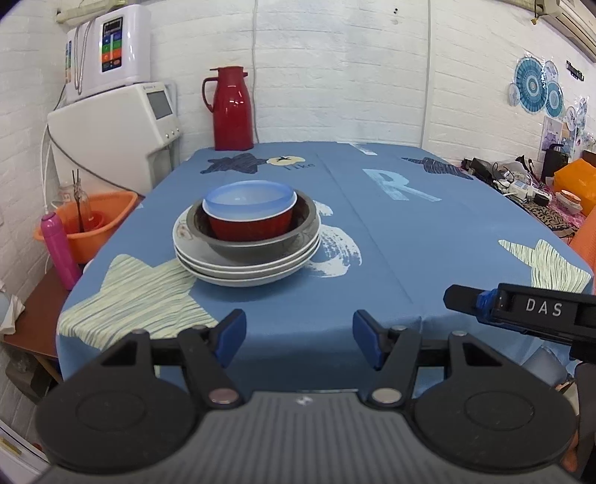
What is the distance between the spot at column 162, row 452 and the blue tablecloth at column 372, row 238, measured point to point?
15.0 inches
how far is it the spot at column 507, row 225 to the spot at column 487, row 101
36.3 inches
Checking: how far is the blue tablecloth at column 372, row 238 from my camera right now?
15.6 inches
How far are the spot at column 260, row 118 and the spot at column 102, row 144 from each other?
22.5 inches
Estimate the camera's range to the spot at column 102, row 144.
26.0 inches
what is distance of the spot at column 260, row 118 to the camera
37.0 inches
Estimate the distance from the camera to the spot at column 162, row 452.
1.5 inches
